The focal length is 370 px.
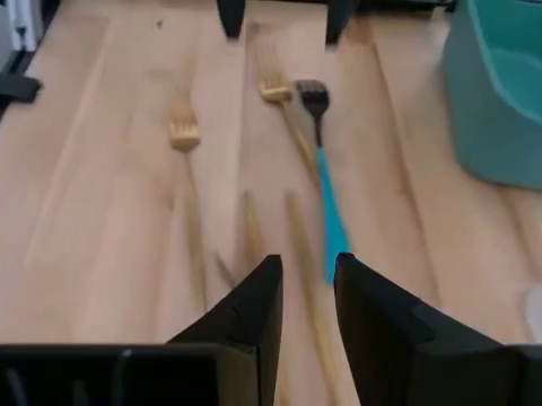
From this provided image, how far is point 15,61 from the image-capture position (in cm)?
33.5

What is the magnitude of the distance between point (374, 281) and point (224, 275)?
0.168 m

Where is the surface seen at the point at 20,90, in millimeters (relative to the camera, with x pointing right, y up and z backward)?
(-208, 94, -307)

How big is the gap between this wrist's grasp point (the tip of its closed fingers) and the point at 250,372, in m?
0.061

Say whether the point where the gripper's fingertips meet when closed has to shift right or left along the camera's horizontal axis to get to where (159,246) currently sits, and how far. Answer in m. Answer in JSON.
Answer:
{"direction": "left", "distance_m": 0.088}

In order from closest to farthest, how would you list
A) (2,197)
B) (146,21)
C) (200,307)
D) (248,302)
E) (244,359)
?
(244,359), (248,302), (200,307), (2,197), (146,21)

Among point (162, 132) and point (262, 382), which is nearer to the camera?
point (262, 382)

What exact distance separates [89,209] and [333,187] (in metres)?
0.179

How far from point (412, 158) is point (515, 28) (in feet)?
0.651

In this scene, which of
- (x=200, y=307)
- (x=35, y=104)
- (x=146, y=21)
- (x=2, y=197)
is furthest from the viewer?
(x=146, y=21)

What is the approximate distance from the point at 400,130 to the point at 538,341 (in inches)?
7.39

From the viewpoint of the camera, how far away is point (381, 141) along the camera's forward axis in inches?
12.29

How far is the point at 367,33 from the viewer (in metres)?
0.393

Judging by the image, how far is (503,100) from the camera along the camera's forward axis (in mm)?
234

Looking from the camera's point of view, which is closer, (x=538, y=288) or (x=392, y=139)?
(x=538, y=288)

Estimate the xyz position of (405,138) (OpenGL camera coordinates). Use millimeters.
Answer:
(118, 56, -316)

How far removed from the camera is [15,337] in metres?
0.215

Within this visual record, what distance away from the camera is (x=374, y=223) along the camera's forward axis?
0.884 ft

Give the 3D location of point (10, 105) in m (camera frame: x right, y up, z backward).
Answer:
(-0.217, 0.082, -0.308)

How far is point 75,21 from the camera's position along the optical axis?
14.60 inches

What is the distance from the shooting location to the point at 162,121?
0.309 m

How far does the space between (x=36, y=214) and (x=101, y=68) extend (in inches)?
6.13

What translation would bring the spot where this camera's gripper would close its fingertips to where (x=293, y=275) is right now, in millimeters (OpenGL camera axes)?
(2, -29, -136)

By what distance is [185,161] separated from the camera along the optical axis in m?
0.288

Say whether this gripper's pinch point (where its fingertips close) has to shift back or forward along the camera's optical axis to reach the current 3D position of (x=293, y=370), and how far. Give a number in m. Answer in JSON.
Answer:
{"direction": "forward", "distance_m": 0.105}

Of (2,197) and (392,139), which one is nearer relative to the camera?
(2,197)

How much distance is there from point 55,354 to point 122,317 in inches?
8.24
